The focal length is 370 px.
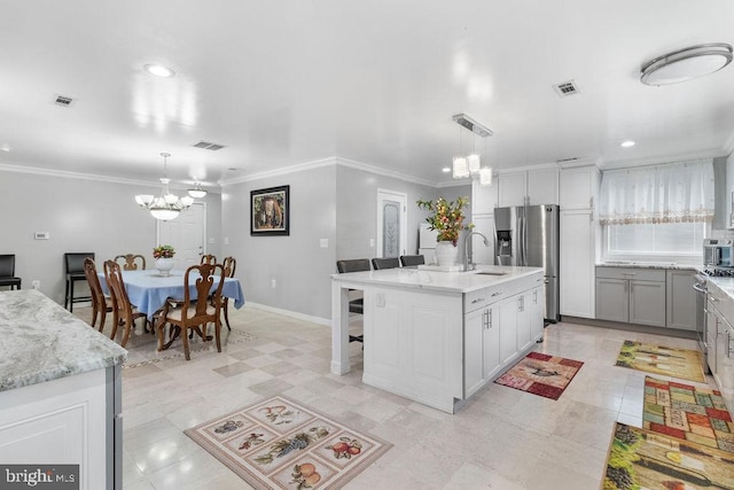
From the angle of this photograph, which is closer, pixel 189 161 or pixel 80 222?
pixel 189 161

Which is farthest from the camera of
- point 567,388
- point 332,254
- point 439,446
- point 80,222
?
point 80,222

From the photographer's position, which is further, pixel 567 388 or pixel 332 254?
pixel 332 254

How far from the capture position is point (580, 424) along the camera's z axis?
243 cm

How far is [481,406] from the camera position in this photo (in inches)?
105

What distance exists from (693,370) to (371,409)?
124 inches

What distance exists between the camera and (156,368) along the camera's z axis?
3.41m

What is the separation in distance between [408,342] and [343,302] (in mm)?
735

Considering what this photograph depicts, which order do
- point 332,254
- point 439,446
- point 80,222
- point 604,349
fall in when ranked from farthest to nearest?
point 80,222
point 332,254
point 604,349
point 439,446

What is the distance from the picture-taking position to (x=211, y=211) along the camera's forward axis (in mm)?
8242

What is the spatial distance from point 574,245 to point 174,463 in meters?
5.36

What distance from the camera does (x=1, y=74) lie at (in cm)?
256

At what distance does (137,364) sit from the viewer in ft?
11.5

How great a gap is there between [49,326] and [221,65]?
6.11 ft

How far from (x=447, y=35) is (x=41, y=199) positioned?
7051 mm

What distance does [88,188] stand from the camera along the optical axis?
6.49m

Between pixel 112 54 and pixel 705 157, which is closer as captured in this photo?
pixel 112 54

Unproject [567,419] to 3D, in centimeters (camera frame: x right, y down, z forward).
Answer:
(136, 118, 249)

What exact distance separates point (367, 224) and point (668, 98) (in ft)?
12.4

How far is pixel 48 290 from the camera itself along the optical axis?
6.15 meters

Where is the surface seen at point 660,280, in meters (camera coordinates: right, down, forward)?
(3.75, 0.45, 4.69)

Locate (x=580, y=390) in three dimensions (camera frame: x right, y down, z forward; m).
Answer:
(1.72, 1.17, 2.95)

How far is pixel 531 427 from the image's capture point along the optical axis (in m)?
2.38
